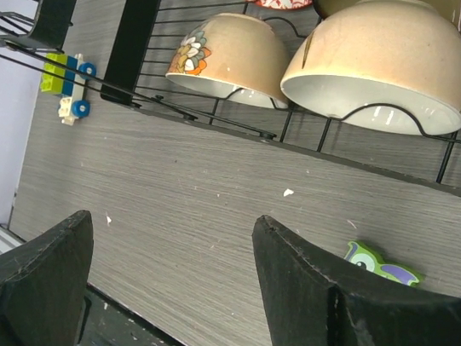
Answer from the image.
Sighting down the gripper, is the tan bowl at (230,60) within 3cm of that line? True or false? false
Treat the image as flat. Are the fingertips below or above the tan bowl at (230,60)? The fingertips appear below the tan bowl at (230,60) in the image.
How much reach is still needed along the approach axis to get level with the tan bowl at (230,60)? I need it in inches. Along the tool axis, the tan bowl at (230,60) sits beyond the tool tip by 6.6in.
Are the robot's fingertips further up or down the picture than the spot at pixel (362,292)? The robot's fingertips are further up in the picture.
